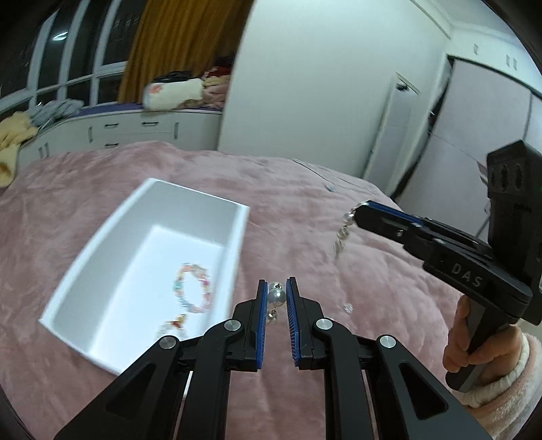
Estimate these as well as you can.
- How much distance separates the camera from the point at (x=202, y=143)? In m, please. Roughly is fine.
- That's 1.44 m.
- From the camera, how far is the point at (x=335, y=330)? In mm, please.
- About 73 mm from the camera.
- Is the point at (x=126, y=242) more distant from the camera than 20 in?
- No
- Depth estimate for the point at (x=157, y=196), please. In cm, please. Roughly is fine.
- About 32 cm.
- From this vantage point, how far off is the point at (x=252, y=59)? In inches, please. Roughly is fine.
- The depth is 34 in.
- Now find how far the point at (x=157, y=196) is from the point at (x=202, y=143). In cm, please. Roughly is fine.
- Roughly 132 cm.
